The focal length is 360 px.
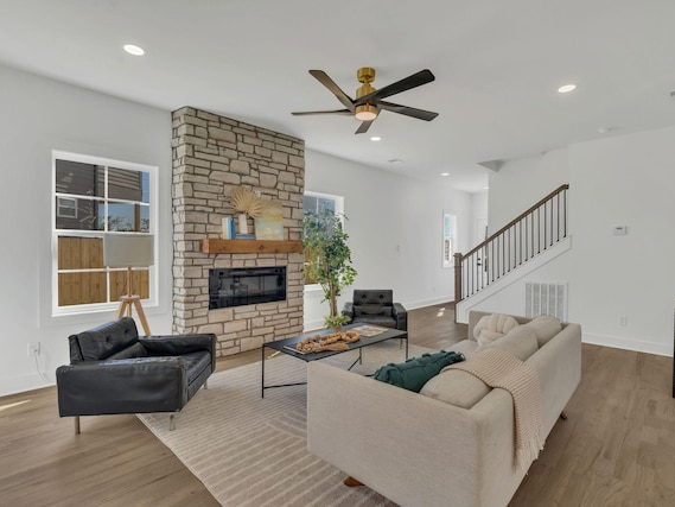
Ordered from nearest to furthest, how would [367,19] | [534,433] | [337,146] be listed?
[534,433]
[367,19]
[337,146]

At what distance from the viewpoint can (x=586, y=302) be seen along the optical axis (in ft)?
16.9

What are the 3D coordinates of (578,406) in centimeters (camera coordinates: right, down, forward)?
(206, 131, 305)

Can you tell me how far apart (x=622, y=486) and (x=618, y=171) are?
4.41 metres

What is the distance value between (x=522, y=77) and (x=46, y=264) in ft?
16.0

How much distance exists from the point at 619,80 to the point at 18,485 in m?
5.49

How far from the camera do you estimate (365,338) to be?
344cm

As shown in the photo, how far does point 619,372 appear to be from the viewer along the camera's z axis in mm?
3909

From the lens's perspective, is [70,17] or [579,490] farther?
[70,17]

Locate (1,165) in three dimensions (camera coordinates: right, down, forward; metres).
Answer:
(-3.03, -0.79, 3.27)

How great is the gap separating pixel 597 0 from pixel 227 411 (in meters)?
3.93

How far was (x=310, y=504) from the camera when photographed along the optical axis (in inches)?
74.7

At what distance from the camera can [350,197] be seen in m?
6.63

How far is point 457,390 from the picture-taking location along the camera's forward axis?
5.11 feet

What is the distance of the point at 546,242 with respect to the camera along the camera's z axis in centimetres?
624

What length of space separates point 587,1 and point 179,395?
3.77m

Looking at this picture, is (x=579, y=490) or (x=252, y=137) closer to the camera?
(x=579, y=490)

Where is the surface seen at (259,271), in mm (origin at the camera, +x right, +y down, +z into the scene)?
(-1073, 244, 4939)

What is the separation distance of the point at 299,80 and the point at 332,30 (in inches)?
33.6

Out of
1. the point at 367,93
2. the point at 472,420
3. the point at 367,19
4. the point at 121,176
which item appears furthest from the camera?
the point at 121,176

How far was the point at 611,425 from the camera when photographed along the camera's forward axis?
2.72 meters

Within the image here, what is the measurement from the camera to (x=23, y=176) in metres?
3.38
